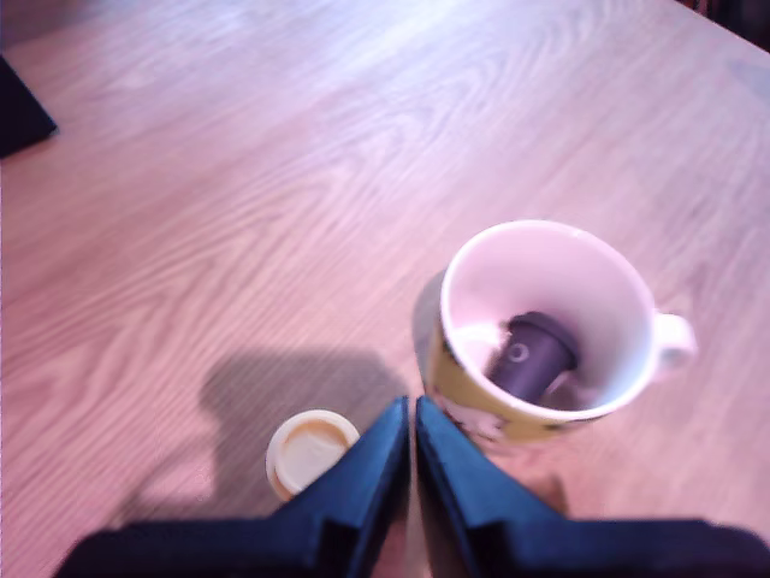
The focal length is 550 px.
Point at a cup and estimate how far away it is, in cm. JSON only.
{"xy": [549, 267], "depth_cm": 24.0}
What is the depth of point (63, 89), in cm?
34.4
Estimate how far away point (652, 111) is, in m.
0.39
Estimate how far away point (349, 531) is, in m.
0.07
